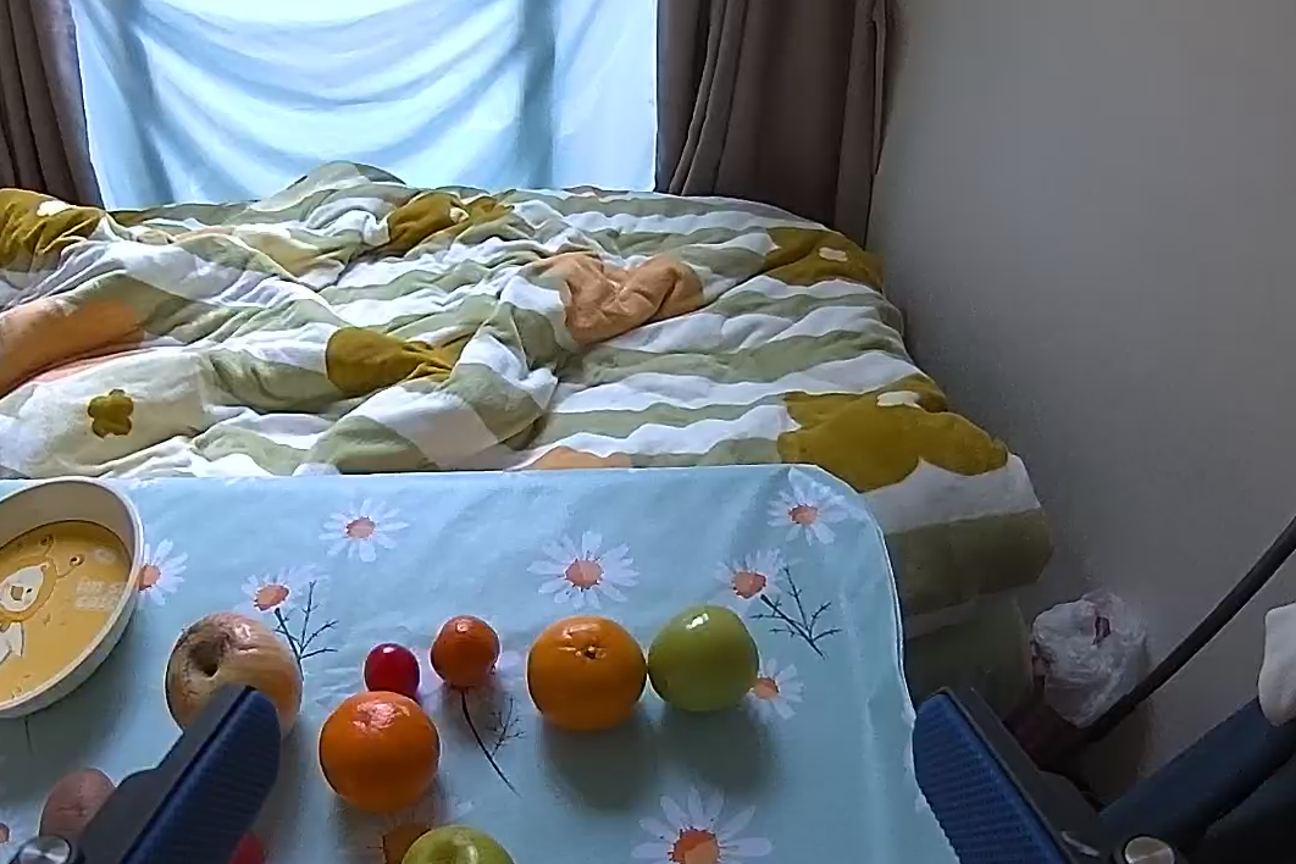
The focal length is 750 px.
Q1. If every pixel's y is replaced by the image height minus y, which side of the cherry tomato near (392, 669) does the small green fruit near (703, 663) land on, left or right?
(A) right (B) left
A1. (A)

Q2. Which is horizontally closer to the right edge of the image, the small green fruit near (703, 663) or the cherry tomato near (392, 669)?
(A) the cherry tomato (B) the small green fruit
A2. (B)

